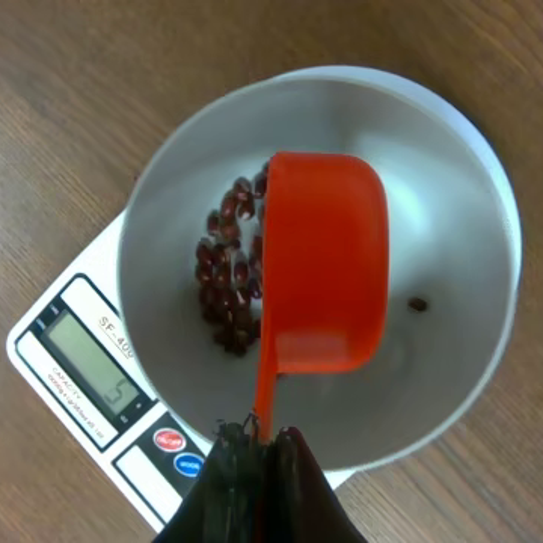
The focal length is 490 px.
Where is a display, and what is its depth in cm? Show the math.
Position in the image: (67, 334)
Edge pixels: (56, 322), (128, 405)
Size in the image = √((128 − 56)² + (405 − 322)²) = 110 px
Physical size ≈ 5.1 cm
Depth = focal length × physical size ÷ size in the image = 490 × 5.1 ÷ 110 = 22.7 cm
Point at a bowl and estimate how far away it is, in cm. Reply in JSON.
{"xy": [368, 414], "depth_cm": 17.1}
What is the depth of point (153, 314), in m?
0.163
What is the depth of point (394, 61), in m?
0.226
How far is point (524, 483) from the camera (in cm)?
22.2
